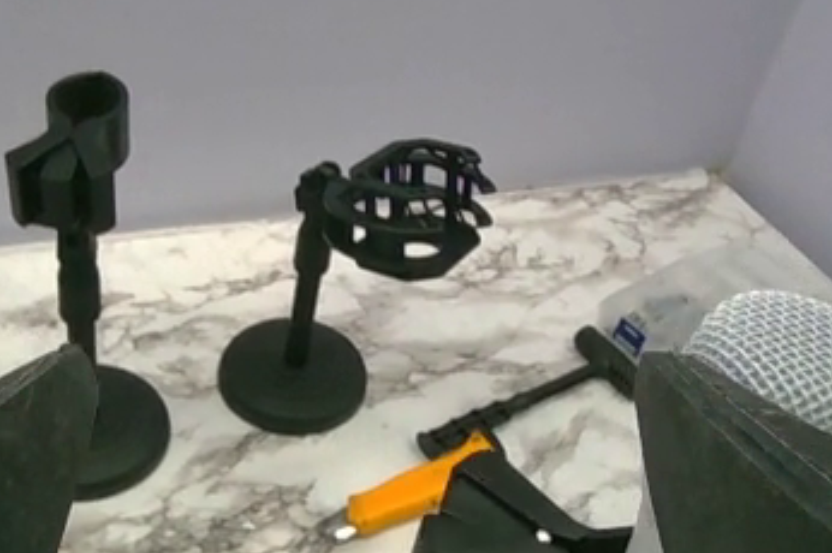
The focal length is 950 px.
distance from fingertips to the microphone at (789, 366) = 0.09 meters
